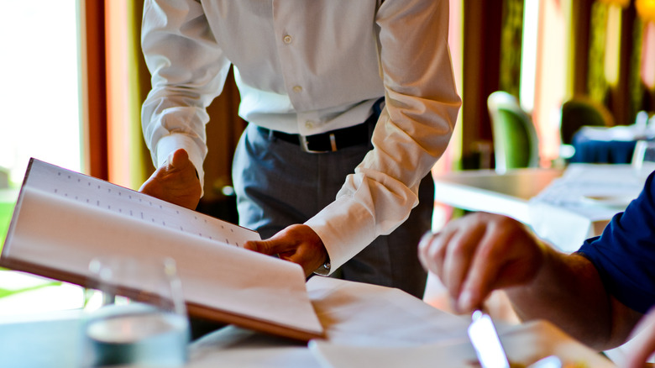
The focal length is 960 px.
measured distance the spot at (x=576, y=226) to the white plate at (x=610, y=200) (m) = 0.30
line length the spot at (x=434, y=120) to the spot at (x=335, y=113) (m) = 0.54
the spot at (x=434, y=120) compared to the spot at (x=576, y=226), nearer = spot at (x=434, y=120)
